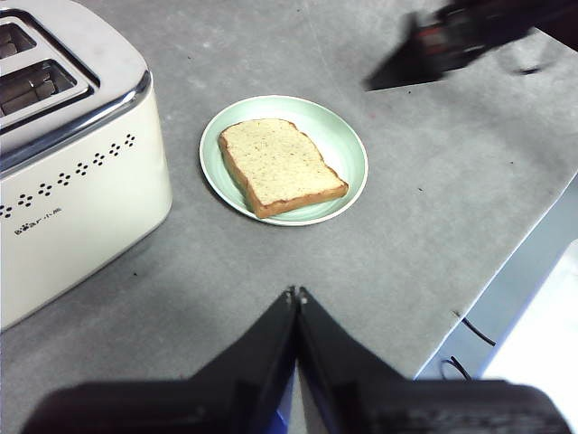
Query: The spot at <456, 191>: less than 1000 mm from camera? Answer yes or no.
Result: yes
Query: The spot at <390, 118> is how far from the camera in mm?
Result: 581 mm
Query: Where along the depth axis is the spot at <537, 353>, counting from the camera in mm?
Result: 412 mm
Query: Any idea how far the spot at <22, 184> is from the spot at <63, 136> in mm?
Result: 40 mm
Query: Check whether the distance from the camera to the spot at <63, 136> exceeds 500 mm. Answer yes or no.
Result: no
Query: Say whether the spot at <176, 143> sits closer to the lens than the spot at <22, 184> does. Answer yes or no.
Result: no
